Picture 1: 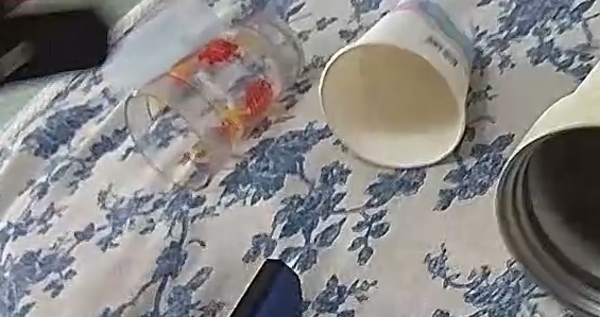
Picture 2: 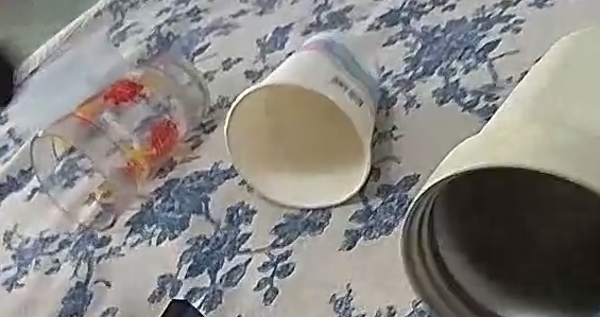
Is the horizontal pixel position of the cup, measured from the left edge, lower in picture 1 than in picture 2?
no
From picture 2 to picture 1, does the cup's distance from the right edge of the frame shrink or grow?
shrink
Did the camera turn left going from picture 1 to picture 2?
no
